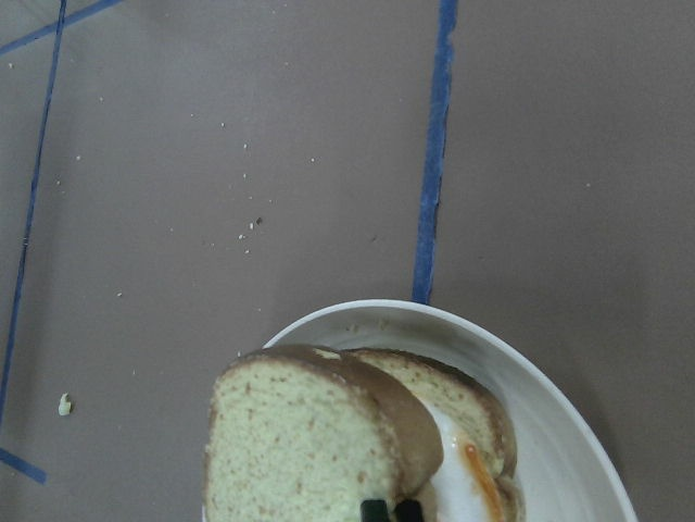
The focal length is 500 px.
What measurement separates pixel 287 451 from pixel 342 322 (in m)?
0.087

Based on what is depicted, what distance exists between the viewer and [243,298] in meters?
0.305

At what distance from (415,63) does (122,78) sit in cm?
28.0

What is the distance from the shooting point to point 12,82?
0.553m

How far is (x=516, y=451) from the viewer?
0.201m

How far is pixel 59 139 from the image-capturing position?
47.0 cm

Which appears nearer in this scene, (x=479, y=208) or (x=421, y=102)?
(x=479, y=208)

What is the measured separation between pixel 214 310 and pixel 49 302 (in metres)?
0.216

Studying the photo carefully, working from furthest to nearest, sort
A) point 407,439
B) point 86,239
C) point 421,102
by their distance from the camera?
point 86,239 → point 421,102 → point 407,439

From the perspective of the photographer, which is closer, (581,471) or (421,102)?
(581,471)

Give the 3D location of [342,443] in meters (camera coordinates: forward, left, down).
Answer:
(0.143, 0.002, 0.052)

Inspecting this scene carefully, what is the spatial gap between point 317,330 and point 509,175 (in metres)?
0.113

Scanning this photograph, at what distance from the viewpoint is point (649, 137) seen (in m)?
0.193

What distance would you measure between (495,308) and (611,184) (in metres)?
0.068

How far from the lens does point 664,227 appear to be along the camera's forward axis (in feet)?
0.611

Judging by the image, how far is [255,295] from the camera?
300mm

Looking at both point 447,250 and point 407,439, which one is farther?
point 447,250

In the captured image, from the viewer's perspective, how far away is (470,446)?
180 mm

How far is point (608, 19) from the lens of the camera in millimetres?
207

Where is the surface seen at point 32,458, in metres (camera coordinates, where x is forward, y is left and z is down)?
(0.424, 0.269, 0.169)

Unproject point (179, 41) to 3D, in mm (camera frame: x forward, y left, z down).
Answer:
(378, 127, -164)

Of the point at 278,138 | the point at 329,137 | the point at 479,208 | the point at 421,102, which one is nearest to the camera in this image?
the point at 479,208

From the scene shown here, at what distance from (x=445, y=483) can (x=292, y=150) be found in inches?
7.93
